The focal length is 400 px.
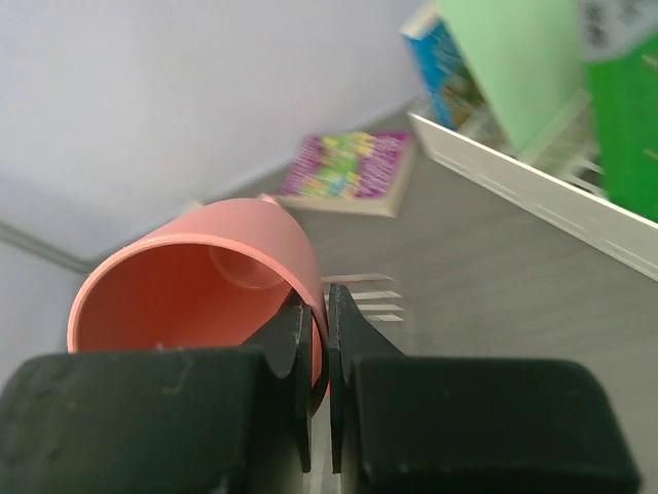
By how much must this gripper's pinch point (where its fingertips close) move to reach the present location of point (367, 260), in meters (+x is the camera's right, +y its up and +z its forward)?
(0.053, -0.001, 0.394)

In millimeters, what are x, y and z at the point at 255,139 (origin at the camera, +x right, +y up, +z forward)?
(-129, 184, 692)

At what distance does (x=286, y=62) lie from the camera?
1.901 feet

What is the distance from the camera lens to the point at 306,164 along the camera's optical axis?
25.69 inches

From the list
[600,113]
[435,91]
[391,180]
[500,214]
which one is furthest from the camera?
[391,180]

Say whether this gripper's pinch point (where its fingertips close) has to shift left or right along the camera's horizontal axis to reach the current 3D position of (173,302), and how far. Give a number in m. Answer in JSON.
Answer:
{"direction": "left", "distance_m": 0.059}

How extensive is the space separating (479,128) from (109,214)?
71.9 centimetres

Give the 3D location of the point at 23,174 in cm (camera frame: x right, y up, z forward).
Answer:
(-54.5, 12.8, 70.6)

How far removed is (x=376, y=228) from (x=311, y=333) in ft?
1.518

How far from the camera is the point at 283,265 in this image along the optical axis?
0.368 ft

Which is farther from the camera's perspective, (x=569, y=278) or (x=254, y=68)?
(x=254, y=68)

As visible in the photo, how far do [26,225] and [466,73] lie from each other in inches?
34.41

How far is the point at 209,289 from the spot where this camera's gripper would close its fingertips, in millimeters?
60

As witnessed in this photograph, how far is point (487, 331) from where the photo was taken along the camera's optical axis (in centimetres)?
42.8

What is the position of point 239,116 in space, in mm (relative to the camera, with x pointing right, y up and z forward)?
(-148, 210, 649)

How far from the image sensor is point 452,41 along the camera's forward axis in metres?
0.411

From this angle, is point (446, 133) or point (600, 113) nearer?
point (600, 113)

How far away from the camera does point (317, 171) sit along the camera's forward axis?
2.074ft

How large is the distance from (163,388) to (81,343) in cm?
10.6

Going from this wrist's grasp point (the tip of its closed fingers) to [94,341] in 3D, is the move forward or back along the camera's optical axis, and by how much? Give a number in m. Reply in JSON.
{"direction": "back", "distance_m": 0.027}

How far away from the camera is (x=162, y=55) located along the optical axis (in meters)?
0.554

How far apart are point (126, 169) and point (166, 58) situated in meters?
0.245

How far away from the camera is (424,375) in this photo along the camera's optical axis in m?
0.035

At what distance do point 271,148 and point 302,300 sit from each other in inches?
24.83

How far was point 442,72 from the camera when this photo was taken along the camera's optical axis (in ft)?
1.415

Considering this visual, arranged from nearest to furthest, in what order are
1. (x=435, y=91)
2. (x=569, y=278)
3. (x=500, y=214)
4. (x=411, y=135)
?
(x=569, y=278)
(x=435, y=91)
(x=500, y=214)
(x=411, y=135)
